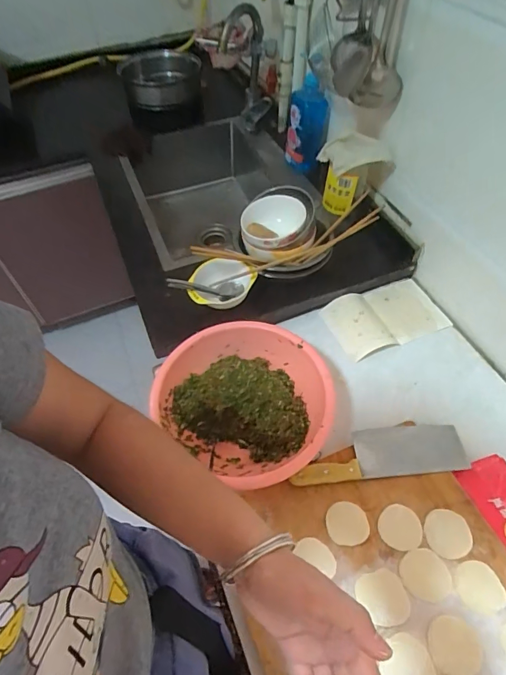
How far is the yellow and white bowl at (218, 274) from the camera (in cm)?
82.5
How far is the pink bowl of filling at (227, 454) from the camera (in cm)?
71.6
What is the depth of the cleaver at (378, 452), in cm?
66.6
